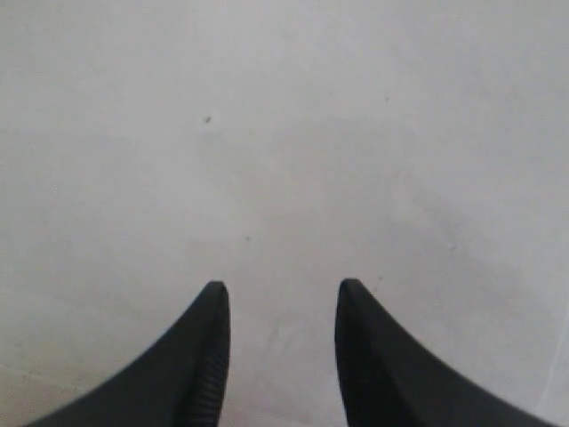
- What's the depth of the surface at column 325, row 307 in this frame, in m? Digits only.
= 0.144
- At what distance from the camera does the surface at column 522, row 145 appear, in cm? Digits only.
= 12.9
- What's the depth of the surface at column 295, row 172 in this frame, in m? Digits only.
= 0.141
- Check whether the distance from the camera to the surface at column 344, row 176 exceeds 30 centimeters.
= no
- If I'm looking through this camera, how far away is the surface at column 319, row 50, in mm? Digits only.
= 134
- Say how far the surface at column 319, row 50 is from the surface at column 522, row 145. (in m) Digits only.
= 0.067
